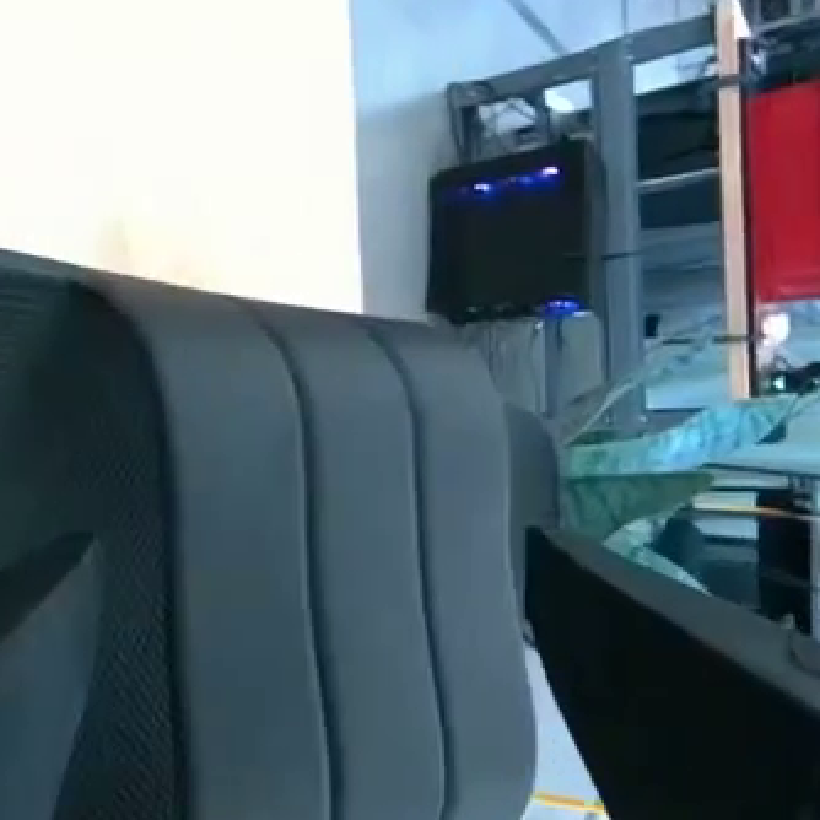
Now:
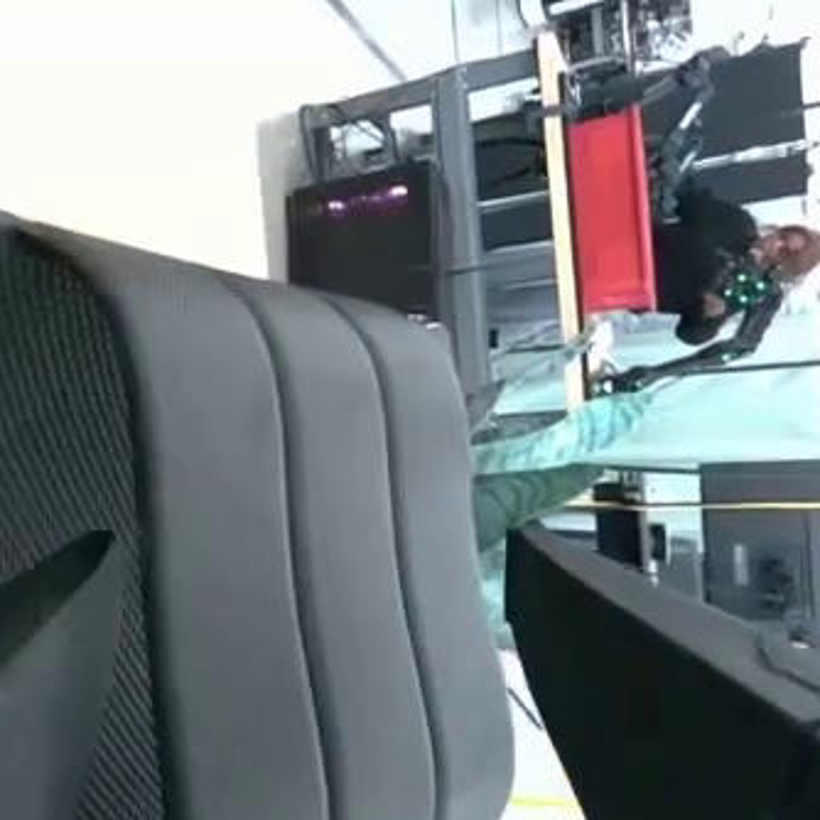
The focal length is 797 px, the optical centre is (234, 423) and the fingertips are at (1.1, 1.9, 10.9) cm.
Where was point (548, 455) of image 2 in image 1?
[665, 459]
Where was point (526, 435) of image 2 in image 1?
[642, 438]
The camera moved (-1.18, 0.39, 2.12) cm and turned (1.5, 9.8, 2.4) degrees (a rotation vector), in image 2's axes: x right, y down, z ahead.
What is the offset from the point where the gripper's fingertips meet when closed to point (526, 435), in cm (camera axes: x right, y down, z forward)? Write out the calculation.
Same point in image 1: (642, 438)
Lens distortion: small
With the camera's turn undone = (642, 438) rotated by (-1.5, -9.8, -2.4) degrees = (483, 444)
Shift in x = 483 - 526 = -43 px
Pixels from centre = 483 - 234 = 249 px
Depth = (focal length * move right - pixels from centre * move ahead) / shift = (797 * (-1.18) - 249 * 2.12) / (-43) = (-940.46 - 527.88) / (-43) = -1468.34 / (-43) = 34.1 cm
Right of the camera = (x - centre x) * depth / focal length = (526 - 234) * 34.1 / 797 = 12.5 cm
Down from the camera = (y - centre y) * depth / focal length = (435 - 423) * 34.1 / 797 = 0.5 cm
From the fingertips = (right, down, depth) - fingertips = (12.5, 0.5, 34.1) - (1.1, 1.9, 10.9) = (11.4, -1.4, 23.2) cm
If I closed now, would that point be between the fingertips? no
